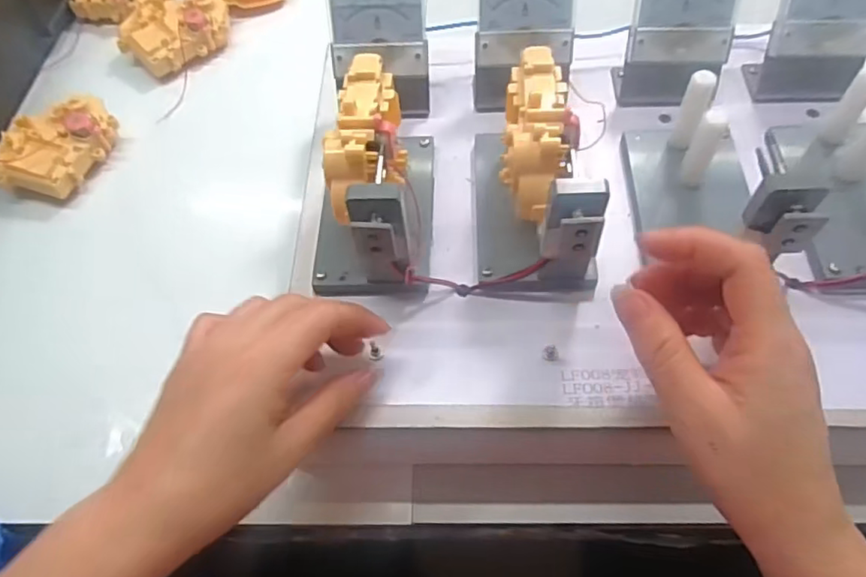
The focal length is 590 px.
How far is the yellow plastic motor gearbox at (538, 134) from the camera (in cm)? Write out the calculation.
Edge pixels: (547, 47), (533, 223)
Actual span ≈ 9.6 cm
Span in the image = √((547 - 533)² + (223 - 47)²) = 177 px
Distance from the camera = focal length · actual span / span in the image = 590 · 9.6 / 177 = 32.0 cm
